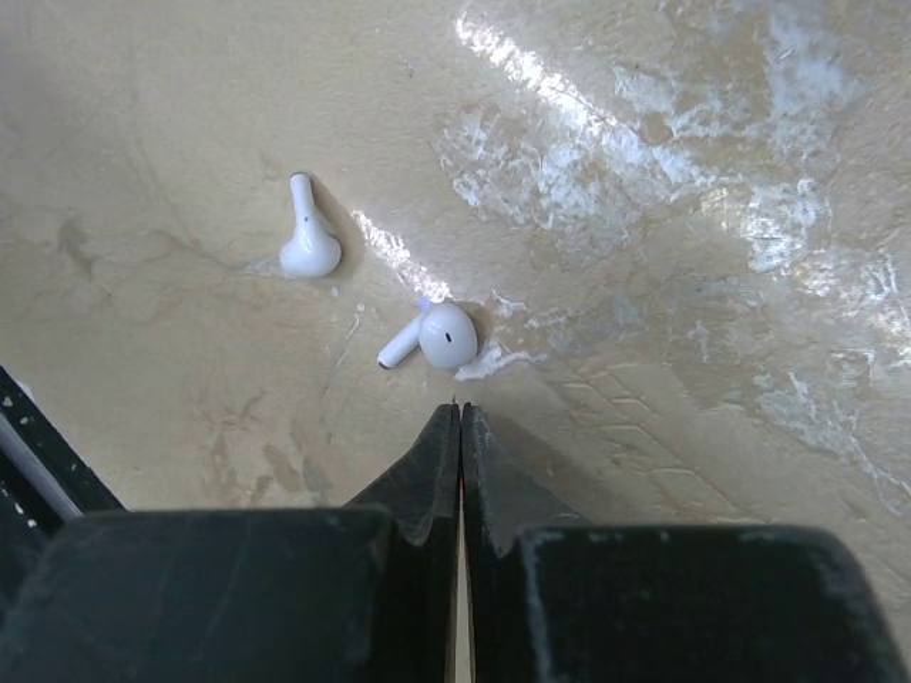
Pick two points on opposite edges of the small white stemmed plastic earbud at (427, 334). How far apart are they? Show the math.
Real size ≈ 1.4 cm
Endpoints: (427, 308), (427, 359)
Size in the image = 359 - 308 = 51 px
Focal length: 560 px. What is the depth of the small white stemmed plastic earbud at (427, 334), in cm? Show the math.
Depth = focal length × real size / size in the image = 560 × 1.4 / 51 = 15.4 cm
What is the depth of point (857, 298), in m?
0.123
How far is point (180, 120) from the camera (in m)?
0.184
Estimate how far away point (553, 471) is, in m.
0.152
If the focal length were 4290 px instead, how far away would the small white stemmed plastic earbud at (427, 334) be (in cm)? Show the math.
Depth = focal length × real size / size in the image = 4290 × 1.4 / 51 = 117.8 cm
